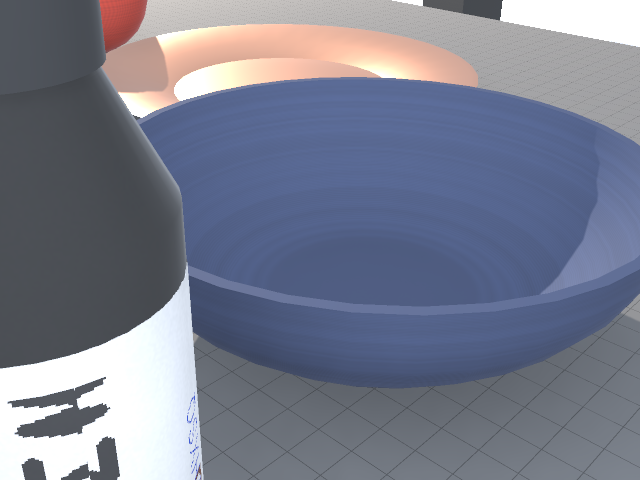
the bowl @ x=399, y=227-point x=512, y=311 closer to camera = Point x=512, y=311.
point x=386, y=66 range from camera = 17 inches.
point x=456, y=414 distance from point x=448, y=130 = 5 inches.
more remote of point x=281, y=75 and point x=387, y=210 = Point x=281, y=75.
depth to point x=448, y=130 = 11 inches.
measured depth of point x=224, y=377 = 8 inches.
